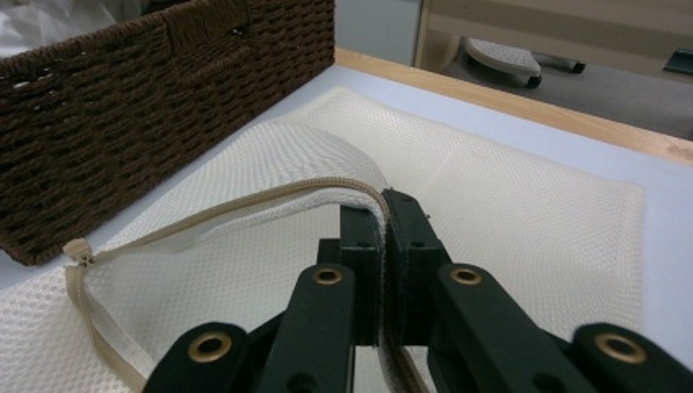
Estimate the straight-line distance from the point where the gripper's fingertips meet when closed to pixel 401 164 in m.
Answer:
0.200

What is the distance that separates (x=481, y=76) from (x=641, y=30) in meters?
0.667

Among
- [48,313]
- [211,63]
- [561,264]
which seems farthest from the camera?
[211,63]

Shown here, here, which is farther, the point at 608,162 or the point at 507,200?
the point at 608,162

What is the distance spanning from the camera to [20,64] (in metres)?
0.189

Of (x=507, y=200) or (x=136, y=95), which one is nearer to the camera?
(x=136, y=95)

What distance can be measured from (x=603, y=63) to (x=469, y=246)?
121.7 cm

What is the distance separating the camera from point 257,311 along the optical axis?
8.20 inches

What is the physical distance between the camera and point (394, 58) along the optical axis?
139.9 centimetres

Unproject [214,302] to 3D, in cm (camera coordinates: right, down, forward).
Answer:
(-7.9, 6.4, 21.3)

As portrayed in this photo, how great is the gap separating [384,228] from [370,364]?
0.121 meters

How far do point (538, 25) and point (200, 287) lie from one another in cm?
130.2

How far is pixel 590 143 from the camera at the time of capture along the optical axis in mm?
334

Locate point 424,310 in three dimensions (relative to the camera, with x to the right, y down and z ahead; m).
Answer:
(0.017, 0.025, 0.079)

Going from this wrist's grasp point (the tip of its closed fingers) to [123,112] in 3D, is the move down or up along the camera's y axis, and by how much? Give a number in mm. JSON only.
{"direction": "up", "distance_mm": 64}

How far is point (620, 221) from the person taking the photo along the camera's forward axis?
0.851 ft

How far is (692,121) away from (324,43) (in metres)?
1.685

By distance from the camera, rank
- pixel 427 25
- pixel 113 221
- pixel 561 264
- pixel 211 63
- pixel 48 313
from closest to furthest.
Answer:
1. pixel 48 313
2. pixel 561 264
3. pixel 113 221
4. pixel 211 63
5. pixel 427 25

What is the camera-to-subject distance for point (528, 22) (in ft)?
3.737

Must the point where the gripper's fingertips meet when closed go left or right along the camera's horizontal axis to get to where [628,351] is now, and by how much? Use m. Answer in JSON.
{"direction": "right", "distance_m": 0.035}

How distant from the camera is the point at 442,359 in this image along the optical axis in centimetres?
7.2

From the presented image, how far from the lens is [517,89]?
1.558 metres

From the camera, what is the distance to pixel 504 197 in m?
0.277

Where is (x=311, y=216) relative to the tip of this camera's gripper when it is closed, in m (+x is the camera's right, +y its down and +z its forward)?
(-0.034, 0.009, 0.148)

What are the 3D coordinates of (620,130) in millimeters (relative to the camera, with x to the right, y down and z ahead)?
(292, -70, 375)

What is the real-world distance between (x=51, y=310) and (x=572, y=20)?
1.371 m

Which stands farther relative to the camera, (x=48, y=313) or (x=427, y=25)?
(x=427, y=25)
